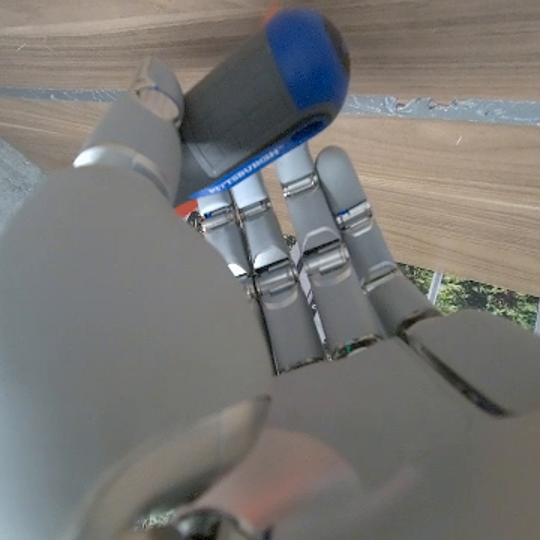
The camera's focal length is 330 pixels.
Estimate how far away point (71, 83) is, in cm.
44.0
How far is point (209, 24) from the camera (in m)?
0.273
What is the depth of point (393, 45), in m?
0.227
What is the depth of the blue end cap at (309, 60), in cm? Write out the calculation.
Actual size ≈ 2.1 cm
Edges: (281, 72), (343, 47)
Size in the image = sqrt((343 - 281)^2 + (72 - 47)^2) = 67 px
Depth = focal length * actual size / size in the image = 330 * 2.1 / 67 = 10.3 cm
